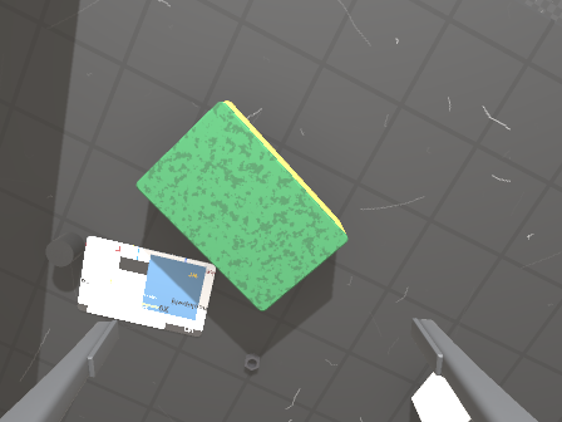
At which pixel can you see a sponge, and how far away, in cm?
(242, 206), 24.9 cm

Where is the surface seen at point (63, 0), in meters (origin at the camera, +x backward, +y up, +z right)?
(-0.256, 0.120, -0.125)

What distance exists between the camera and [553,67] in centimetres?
26.9

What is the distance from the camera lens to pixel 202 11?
0.259m

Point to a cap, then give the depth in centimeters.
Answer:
(64, 249), 27.4 centimeters

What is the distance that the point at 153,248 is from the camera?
0.292 metres

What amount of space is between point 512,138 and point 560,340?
0.142 m

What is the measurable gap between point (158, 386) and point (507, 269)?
0.249 metres

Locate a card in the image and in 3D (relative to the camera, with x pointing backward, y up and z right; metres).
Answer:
(144,286), at (-0.298, -0.051, -0.091)

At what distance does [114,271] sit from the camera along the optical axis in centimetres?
29.5

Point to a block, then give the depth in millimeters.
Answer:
[440,406], 293 millimeters

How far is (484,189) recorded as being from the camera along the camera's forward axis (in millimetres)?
285

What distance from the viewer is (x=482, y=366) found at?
1.033ft

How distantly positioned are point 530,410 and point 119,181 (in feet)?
1.050

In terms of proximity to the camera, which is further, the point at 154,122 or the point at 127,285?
the point at 127,285

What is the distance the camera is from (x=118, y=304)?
301mm

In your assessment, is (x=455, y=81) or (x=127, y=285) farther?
(x=127, y=285)

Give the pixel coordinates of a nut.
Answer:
(250,364)

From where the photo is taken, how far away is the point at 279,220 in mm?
251

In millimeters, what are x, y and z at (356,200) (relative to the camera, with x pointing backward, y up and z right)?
(-286, 7, 47)

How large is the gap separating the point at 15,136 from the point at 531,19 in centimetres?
31.0
